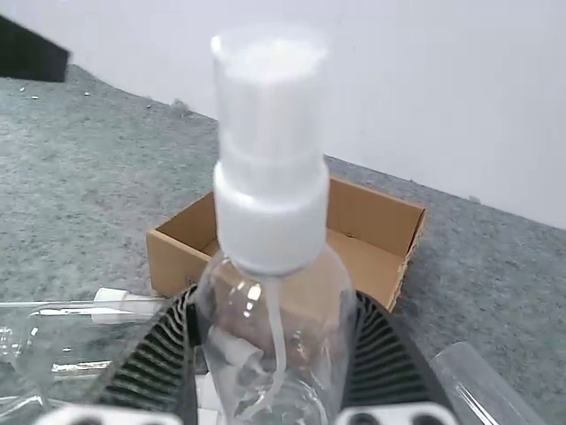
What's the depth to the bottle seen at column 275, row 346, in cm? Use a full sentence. Measured from the camera, the bottle seen at column 275, row 346 is 10.5 cm away.
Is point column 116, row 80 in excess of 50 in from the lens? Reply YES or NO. NO
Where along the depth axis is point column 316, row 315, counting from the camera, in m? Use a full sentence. Point column 316, row 315 has a depth from the camera of 0.104 m.
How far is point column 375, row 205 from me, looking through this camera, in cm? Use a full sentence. Seen from the camera, point column 375, row 205 lies at a depth of 35.3 cm.
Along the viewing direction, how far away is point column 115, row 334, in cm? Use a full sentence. In this image, the depth of point column 115, row 334 is roughly 25.8 cm.
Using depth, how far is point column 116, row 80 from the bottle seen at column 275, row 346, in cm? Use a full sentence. Between point column 116, row 80 and the bottle seen at column 275, row 346, the distance is 63.9 cm.
